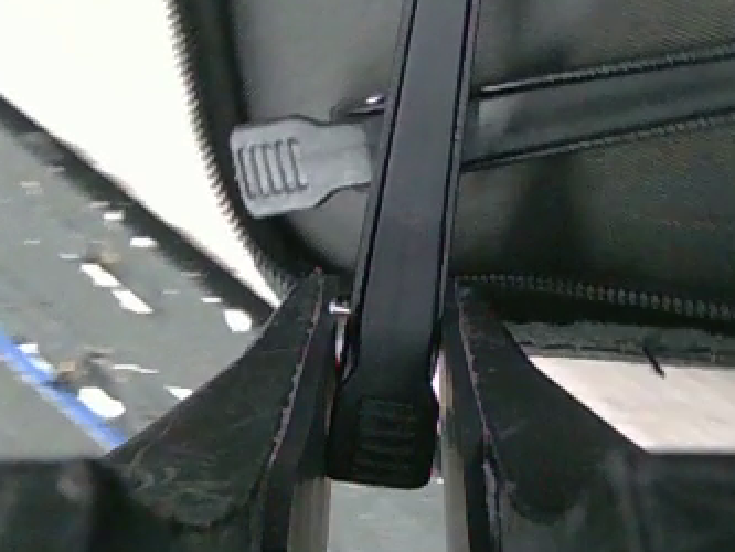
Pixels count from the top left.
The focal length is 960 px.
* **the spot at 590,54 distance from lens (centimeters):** 14.0
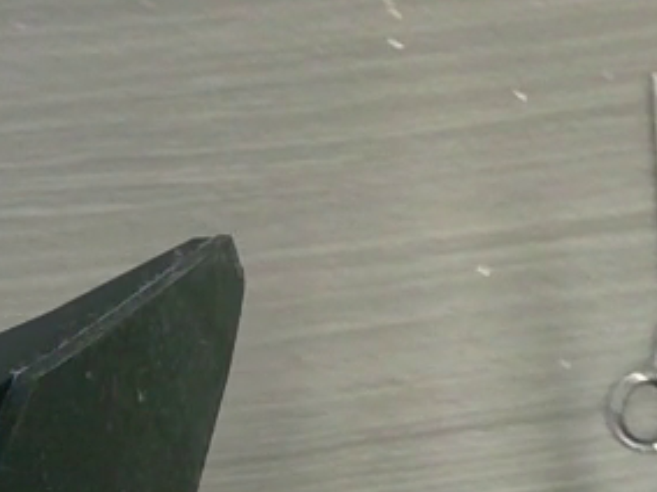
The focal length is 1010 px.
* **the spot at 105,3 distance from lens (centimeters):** 43.4
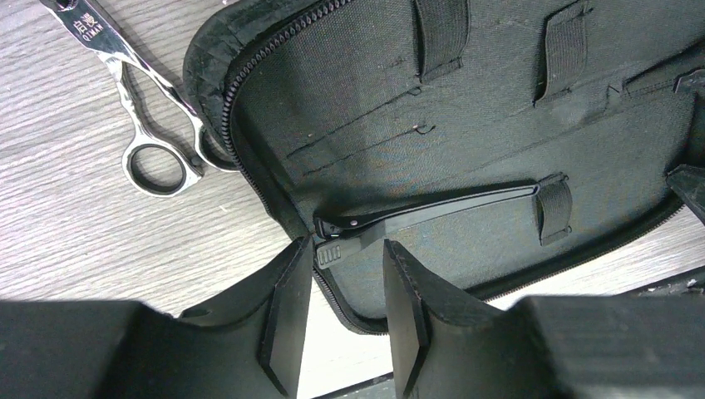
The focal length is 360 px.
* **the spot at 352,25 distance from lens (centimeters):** 12.6
